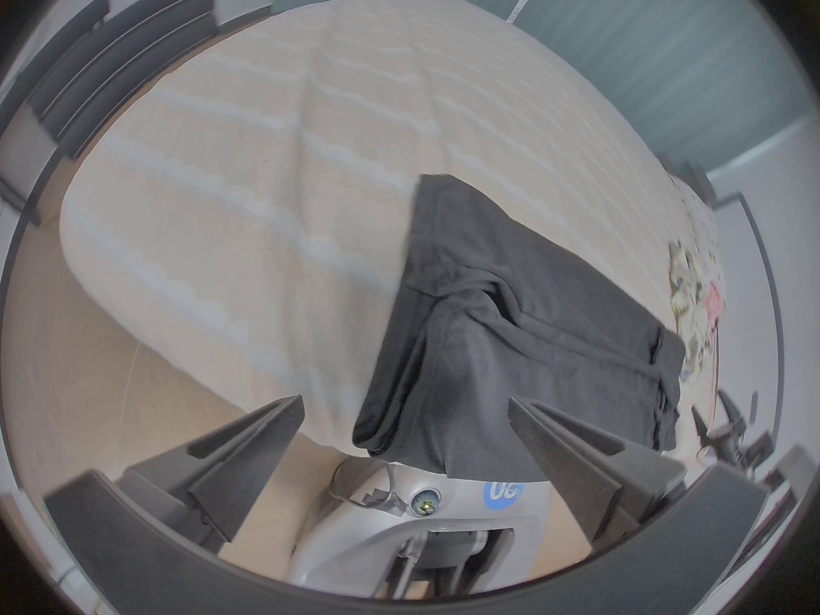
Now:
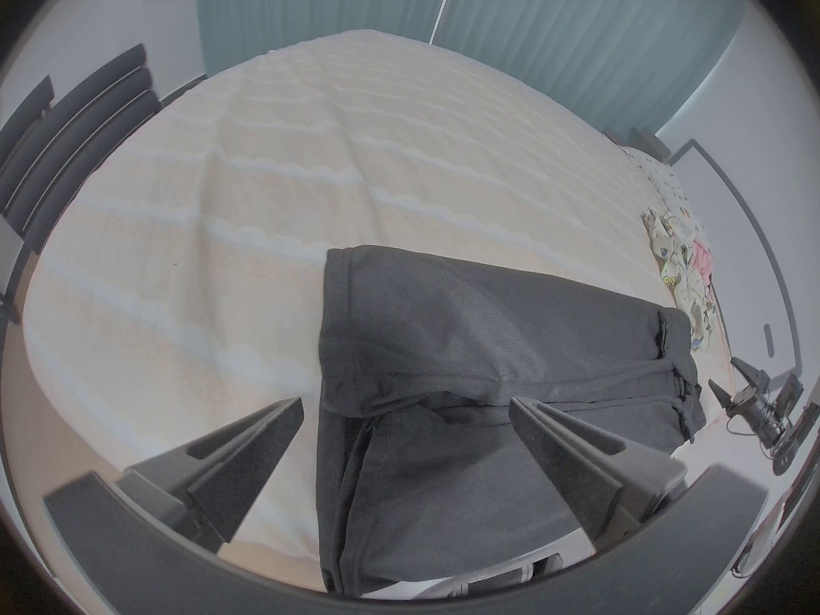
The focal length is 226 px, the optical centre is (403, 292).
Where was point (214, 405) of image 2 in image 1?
[290, 279]
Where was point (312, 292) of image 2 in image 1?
[390, 209]
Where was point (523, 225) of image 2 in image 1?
[562, 210]
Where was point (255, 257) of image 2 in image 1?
[344, 170]
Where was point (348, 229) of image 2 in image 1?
[425, 169]
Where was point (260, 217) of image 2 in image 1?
[350, 140]
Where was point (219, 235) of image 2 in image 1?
[312, 146]
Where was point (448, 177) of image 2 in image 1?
[509, 151]
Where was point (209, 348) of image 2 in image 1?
[294, 232]
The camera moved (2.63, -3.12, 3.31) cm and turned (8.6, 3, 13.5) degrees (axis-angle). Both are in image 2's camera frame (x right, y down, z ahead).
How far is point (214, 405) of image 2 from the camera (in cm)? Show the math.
Same point in image 1: (290, 279)
Lens distortion: too large to triangulate
Depth by eye ≈ 8.8 cm
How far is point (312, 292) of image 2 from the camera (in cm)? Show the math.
Same point in image 1: (390, 209)
Lens distortion: small
Without the rotation = (390, 209) rotated by (-8.6, -3, -13.5) degrees = (364, 251)
Shift in x = 364 - 312 = 52 px
Pixels from centre = 364 - 403 = -39 px
Depth = (focal length · move right - pixels from centre · move ahead) / shift = (226 · 2.63 - (-39) · 3.31) / 52 = (594.38 - (-129.09)) / 52 = 723.47 / 52 = 13.9 cm
